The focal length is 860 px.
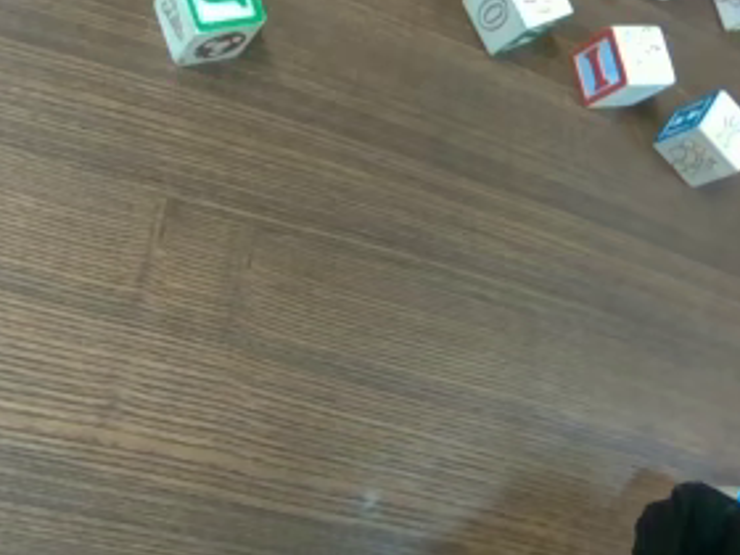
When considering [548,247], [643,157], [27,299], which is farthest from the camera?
[643,157]

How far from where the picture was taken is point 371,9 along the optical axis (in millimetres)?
379

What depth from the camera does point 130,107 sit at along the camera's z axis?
316 millimetres

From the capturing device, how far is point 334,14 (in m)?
0.37

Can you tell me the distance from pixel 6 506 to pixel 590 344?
0.827 feet

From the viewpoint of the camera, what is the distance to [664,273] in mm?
427

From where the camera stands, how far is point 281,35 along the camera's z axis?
0.35 m

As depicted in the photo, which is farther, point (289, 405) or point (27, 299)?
point (289, 405)

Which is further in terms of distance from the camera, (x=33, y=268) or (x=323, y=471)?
(x=323, y=471)

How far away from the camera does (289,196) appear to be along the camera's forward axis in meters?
0.34

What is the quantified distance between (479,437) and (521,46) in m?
0.18

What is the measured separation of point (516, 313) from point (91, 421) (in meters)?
0.19

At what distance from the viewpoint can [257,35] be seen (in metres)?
0.35

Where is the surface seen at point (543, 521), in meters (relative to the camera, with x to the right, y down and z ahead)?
(0.068, 0.098, 0.366)

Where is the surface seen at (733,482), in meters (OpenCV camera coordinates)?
(0.162, 0.092, 0.418)

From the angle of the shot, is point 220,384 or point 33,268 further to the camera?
point 220,384

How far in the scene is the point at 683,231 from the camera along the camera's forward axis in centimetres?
43.8

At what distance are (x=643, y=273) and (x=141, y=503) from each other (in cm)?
25.5

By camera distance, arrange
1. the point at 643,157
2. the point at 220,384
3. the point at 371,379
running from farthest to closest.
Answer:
the point at 643,157 > the point at 371,379 > the point at 220,384

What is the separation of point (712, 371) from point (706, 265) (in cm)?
5.2

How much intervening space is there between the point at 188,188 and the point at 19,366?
0.09 metres

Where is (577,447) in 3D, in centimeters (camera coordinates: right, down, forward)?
(8.5, 7.1, 38.1)

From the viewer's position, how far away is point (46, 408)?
280mm
